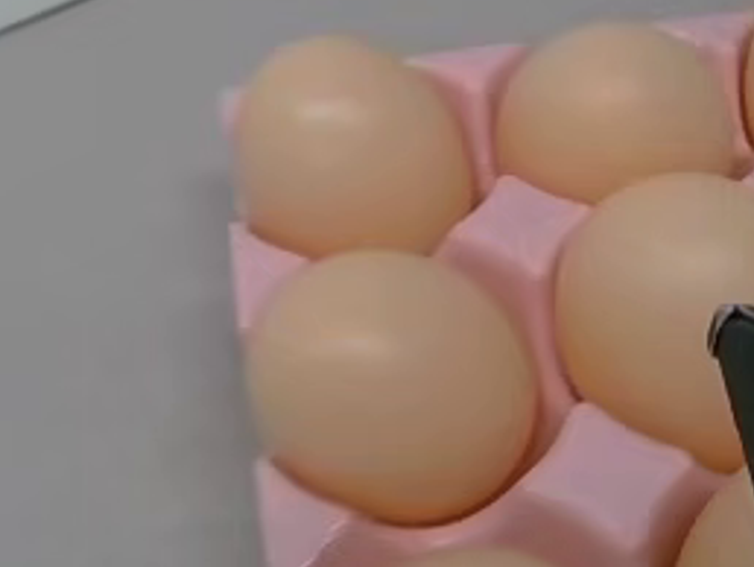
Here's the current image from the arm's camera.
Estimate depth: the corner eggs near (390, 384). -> 15.3 centimetres.
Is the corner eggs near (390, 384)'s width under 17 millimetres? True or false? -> False.
